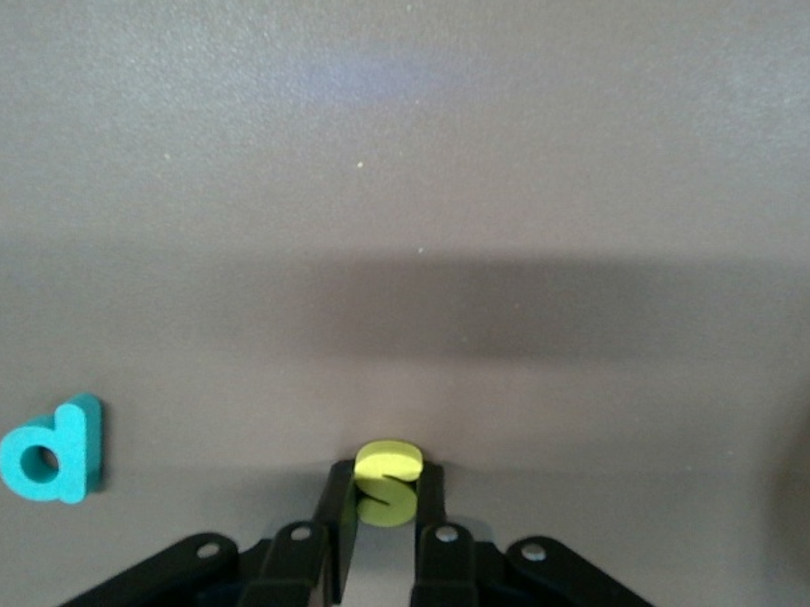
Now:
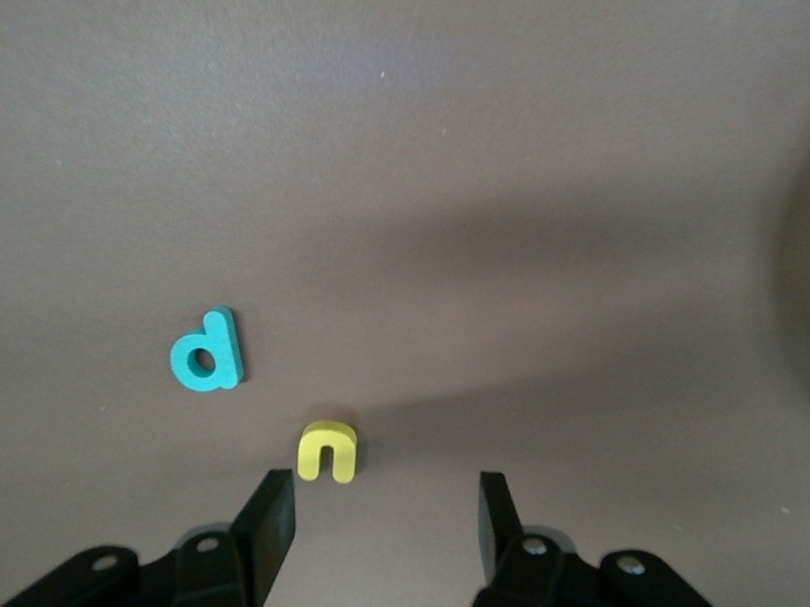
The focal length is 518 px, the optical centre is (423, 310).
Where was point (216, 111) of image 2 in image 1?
[137, 156]
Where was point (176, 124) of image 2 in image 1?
[81, 160]
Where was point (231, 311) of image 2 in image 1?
[100, 403]
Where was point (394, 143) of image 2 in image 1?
[353, 247]
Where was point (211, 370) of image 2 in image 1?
[53, 474]
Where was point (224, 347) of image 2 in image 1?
[76, 450]
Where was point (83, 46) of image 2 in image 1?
out of view
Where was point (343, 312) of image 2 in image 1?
[245, 433]
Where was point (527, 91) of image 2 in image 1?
[529, 224]
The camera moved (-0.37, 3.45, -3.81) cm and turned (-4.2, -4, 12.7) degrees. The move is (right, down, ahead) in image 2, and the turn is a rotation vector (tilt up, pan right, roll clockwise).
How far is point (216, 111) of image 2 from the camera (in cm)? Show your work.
Match in image 1: (137, 156)
Lens distortion: small
With the camera's turn undone = (137, 156) rotated by (4.2, 4, -12.7) degrees = (147, 183)
Parallax in y = 183 - 111 = 72 px
Pixels from centre = 183 - 310 = -127 px
Depth = (focal length * move down - pixels from centre * move ahead) / parallax = (518 * 3.45 - (-127) * (-3.81)) / 72 = (1787.1 - 483.87) / 72 = 1303.23 / 72 = 18.1 cm
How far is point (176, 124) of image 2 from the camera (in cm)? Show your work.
Match in image 1: (81, 160)
Lens distortion: small
With the camera's turn undone = (81, 160) rotated by (4.2, 4, -12.7) degrees = (97, 200)
Parallax in x = 97 - 176 = -79 px
Pixels from centre = 97 - 423 = -326 px
Depth = (focal length * move right - pixels from centre * move ahead) / parallax = (518 * (-0.37) - (-326) * (-3.81)) / (-79) = (-191.66 - 1242.06) / (-79) = -1433.72 / (-79) = 18.1 cm
